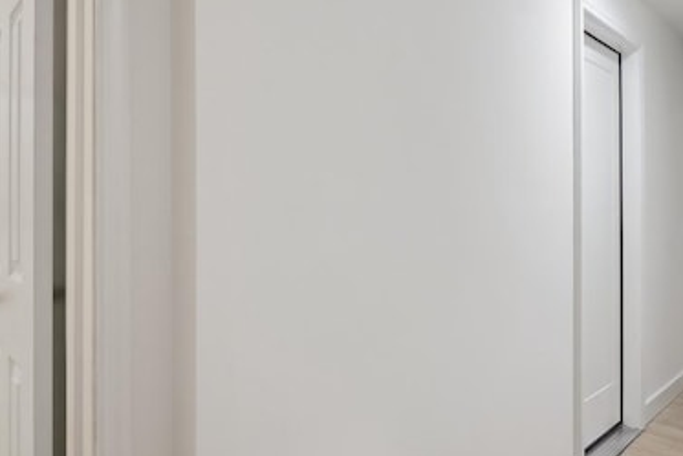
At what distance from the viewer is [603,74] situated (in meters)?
3.01

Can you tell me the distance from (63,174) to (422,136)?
1000 millimetres

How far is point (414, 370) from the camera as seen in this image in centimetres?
159

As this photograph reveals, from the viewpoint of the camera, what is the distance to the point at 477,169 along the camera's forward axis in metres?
1.84

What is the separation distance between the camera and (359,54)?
4.59 ft

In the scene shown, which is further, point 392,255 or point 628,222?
point 628,222

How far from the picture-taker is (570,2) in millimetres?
2393

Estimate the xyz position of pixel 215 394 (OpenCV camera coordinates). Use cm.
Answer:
(-26, 34, 109)

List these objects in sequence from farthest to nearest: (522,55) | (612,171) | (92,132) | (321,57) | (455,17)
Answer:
(612,171) → (522,55) → (455,17) → (321,57) → (92,132)

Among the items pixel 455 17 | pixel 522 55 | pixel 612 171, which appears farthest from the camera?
pixel 612 171

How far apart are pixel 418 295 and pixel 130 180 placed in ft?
3.00

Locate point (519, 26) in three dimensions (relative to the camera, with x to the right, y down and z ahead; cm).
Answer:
(69, -78, 204)

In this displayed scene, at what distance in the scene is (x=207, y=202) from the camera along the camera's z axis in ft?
3.50

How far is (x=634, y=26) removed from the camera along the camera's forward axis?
3062mm

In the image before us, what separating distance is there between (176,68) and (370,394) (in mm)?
969

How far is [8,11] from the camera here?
129 centimetres

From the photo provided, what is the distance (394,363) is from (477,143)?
815 mm

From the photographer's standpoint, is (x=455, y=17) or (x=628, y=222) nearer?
(x=455, y=17)

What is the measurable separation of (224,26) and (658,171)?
3.28 metres

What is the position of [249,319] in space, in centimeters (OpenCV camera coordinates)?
(-20, 20, 115)

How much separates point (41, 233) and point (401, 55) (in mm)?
1064

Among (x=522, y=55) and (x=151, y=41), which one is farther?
(x=522, y=55)

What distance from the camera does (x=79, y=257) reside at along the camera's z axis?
103cm
